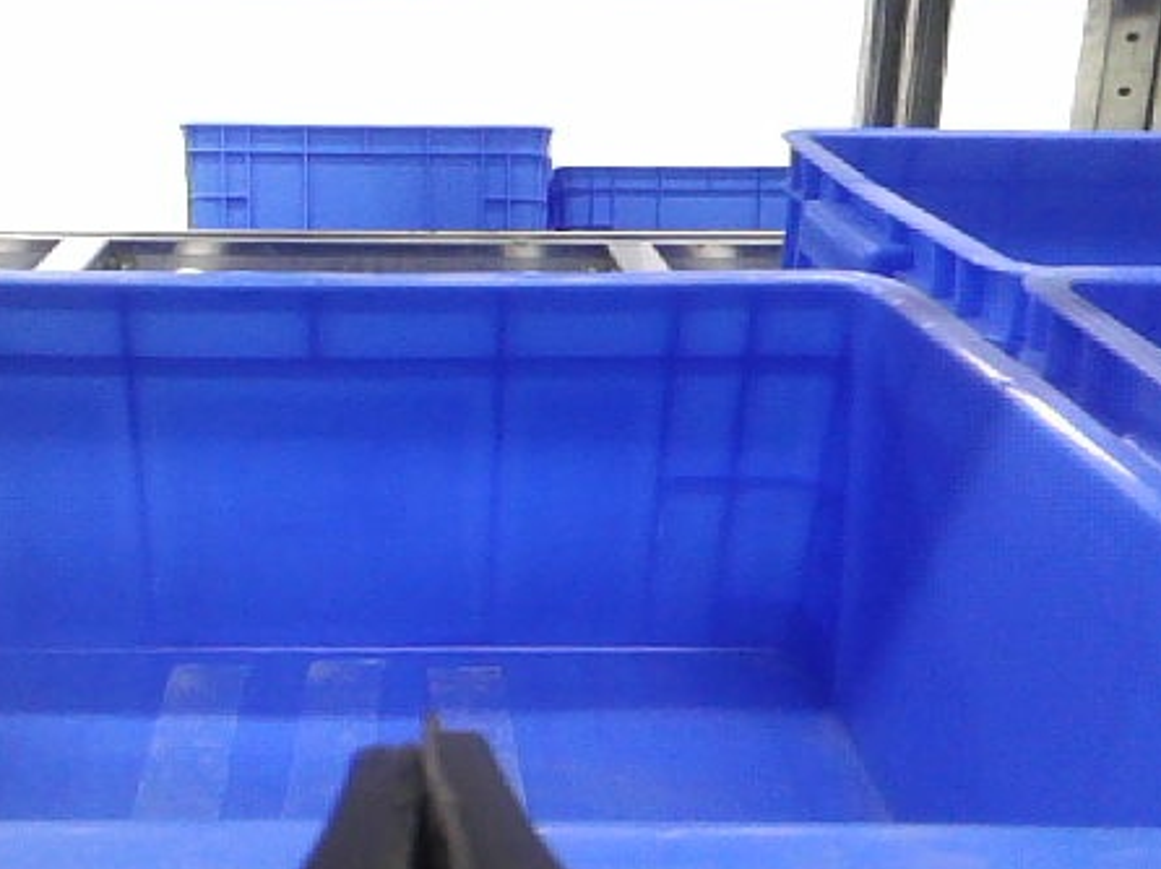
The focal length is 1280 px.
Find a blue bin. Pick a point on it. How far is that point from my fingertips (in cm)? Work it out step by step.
Where the fingertips would meet: at (431, 837), depth ≈ 11.7 cm
Blue bin: at (253, 175), depth ≈ 151.8 cm
Ahead = object depth - fingertip depth = 151.8 - 11.7 = 140.1 cm
Right of the fingertips ≈ -17.4 cm
Down from the fingertips ≈ -39.8 cm
Total distance = √(ahead² + right² + down²) = √(140.1² + (-17.4)² + (-39.8)²) = 146.7 cm
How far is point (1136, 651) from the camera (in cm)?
30.1
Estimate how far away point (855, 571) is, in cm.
48.0
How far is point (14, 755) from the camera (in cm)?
46.9
